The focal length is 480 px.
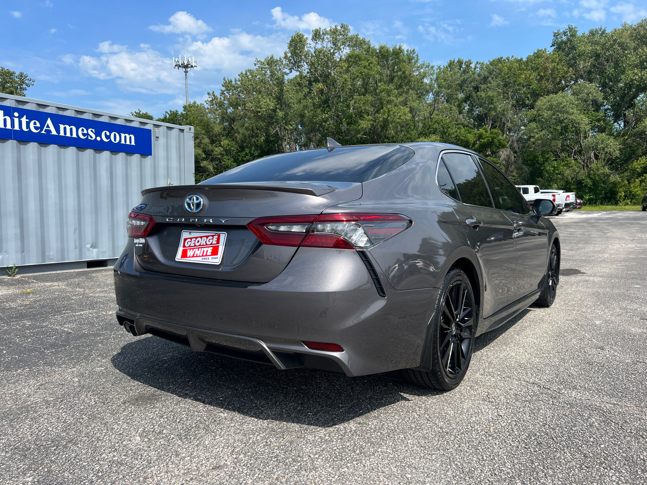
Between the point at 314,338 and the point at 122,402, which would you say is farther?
the point at 122,402

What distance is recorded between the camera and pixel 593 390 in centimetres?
303

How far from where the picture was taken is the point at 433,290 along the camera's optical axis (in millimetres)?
2684

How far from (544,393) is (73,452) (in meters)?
2.65

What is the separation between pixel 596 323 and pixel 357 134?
37.8 meters

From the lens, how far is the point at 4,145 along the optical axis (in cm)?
783

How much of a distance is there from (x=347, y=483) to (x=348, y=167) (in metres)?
1.78

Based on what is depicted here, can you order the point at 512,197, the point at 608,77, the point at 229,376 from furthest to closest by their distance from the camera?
1. the point at 608,77
2. the point at 512,197
3. the point at 229,376

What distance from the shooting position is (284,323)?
2.31 m

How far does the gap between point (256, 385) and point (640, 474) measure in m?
2.06

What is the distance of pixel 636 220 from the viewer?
2342 centimetres

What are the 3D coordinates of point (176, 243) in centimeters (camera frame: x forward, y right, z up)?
(270, -82, -1)

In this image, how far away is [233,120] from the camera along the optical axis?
49.9 metres

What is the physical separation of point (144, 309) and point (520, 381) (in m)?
2.43

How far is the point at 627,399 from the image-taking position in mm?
2893

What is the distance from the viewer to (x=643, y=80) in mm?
47406

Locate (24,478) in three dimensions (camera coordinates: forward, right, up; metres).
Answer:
(2.07, -1.28, -1.01)

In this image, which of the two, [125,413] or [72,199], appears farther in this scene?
[72,199]

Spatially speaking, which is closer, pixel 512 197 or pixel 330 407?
pixel 330 407

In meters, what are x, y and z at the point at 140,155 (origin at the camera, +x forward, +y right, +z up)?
(9.83, -3.72, 1.76)

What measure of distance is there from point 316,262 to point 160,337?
3.70ft

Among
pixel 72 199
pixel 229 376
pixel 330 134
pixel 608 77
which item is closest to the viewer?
pixel 229 376

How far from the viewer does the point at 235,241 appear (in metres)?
2.46
